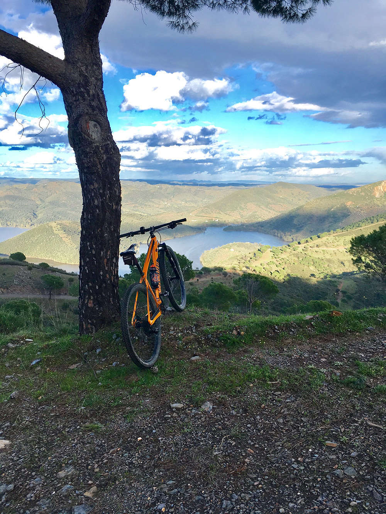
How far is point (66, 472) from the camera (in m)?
2.508
